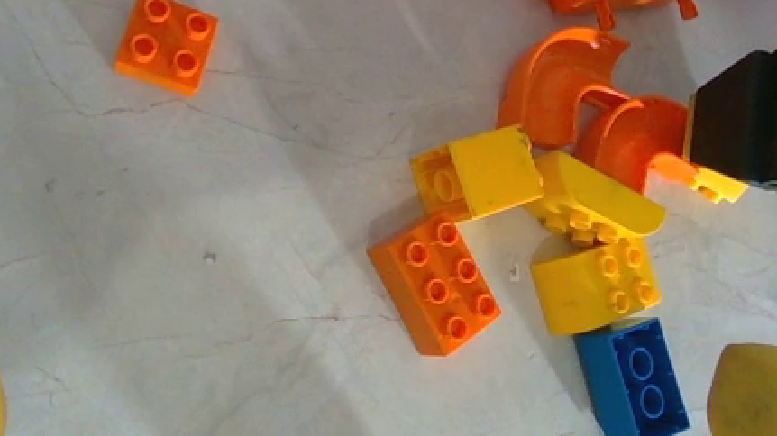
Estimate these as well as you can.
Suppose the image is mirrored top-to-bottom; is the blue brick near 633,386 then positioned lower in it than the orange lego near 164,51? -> No.
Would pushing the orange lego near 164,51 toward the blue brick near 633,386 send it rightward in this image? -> Yes.
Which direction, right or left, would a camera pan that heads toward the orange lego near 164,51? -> Left.
